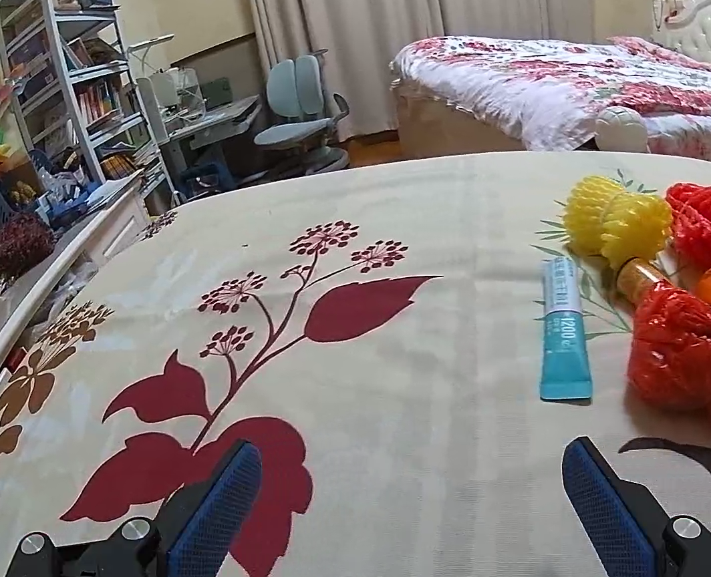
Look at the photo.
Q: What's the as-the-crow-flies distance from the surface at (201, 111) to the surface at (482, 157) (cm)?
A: 258.2 cm
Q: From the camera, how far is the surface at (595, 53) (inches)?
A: 68.5 in
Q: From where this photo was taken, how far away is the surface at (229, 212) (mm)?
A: 458 mm
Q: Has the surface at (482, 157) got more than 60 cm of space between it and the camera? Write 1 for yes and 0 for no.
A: 0
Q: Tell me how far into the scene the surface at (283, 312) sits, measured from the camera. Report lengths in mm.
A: 262 mm
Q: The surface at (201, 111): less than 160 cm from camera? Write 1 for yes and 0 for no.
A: 0
